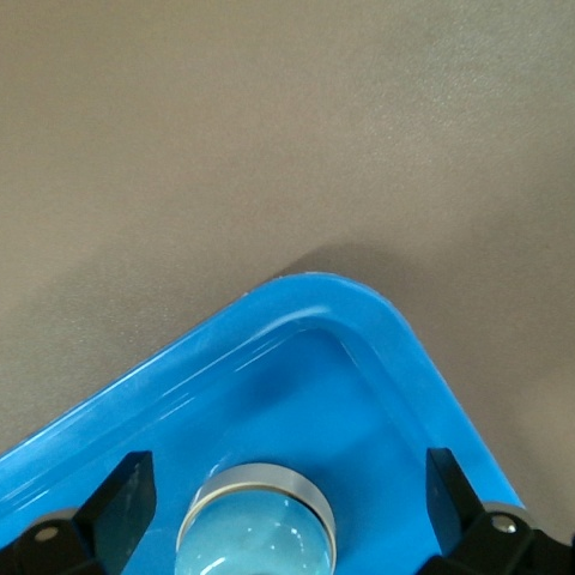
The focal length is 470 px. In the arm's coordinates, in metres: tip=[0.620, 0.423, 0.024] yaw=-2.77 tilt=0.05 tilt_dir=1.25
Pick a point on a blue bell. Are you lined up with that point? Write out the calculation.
Blue bell: pixel (256, 527)
Where the gripper would land: (294, 428)
Offset right in the picture: about -0.012 m
Offset up in the picture: about -0.021 m
Picture right, in the arm's axes = (cos(yaw), sin(yaw)) = (cos(-2.77), sin(-2.77)) = (-0.932, -0.363)
Picture up, in the arm's axes = (-sin(yaw), cos(yaw)) = (0.363, -0.932)
Move = offset right * picture right + offset up * picture up = -0.012 * (-0.932, -0.363) + (-0.021) * (0.363, -0.932) = (0.004, 0.024) m
Goal = tip + move = (0.620, 0.423) + (0.004, 0.024) = (0.624, 0.447) m
Distance to move = sqrt(0.004^2 + 0.024^2) = 0.024 m
Lined up (within 0.02 m)? 0.024 >= 0.02, so no
